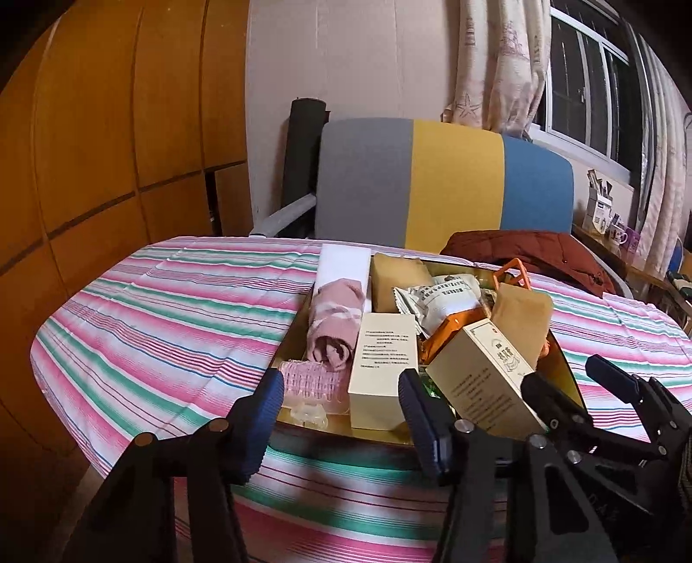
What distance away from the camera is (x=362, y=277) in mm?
282

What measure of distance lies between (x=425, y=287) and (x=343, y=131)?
36.85 inches

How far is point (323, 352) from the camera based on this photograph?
21.5 centimetres

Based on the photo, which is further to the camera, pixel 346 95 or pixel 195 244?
pixel 346 95

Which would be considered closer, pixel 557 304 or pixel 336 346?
pixel 336 346

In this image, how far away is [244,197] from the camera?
1302 millimetres

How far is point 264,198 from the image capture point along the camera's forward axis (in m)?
1.372

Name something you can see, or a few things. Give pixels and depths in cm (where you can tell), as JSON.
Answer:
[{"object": "tray", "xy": [569, 383]}, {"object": "tricolour chair", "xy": [446, 182], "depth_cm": 85.9}, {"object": "pink sock", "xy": [335, 321], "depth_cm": 22.5}, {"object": "brown pouch", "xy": [521, 323], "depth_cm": 18.1}, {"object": "cream box", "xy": [381, 368], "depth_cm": 18.5}]

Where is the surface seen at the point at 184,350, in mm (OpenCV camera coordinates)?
(-187, 58, 275)

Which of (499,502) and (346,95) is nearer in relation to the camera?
(499,502)

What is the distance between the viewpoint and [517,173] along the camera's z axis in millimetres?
770

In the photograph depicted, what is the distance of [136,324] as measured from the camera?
31.1 cm

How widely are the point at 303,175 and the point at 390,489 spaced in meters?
1.152

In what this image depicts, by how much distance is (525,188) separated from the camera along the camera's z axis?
778 mm

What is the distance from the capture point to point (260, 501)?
14.3cm

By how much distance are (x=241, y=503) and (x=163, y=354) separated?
0.684ft

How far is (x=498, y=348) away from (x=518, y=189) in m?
0.971

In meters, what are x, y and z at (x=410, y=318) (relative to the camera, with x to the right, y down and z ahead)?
(0.062, 0.014, 0.229)
